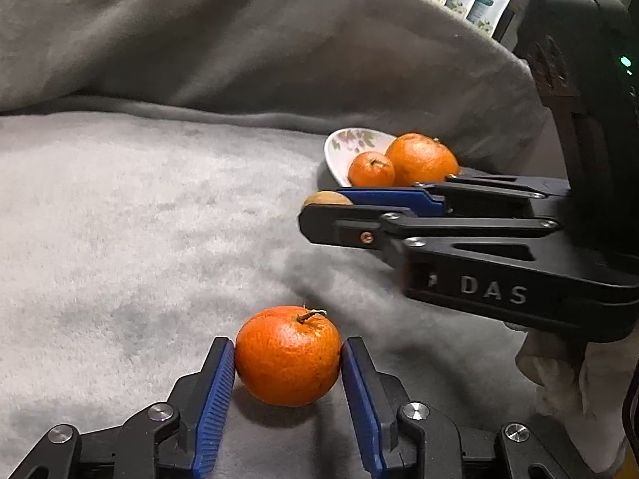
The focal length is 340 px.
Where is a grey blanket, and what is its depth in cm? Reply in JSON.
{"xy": [71, 250], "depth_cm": 16.1}
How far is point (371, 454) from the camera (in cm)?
6.9
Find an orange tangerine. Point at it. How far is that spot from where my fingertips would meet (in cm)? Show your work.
Where the fingertips would meet: pixel (287, 347), depth ≈ 13.1 cm
Orange tangerine: pixel (288, 356), depth ≈ 10.9 cm
Forward = object depth − fingertip depth = 10.9 − 13.1 = -2.2 cm
Right of the fingertips ≈ 0.0 cm
Down from the fingertips ≈ -0.2 cm
Distance = √(forward² + right² + down²) = √((-2.2)² + 0.0² + (-0.2)²) = 2.2 cm
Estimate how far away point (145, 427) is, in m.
0.070
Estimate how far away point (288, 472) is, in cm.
11.9
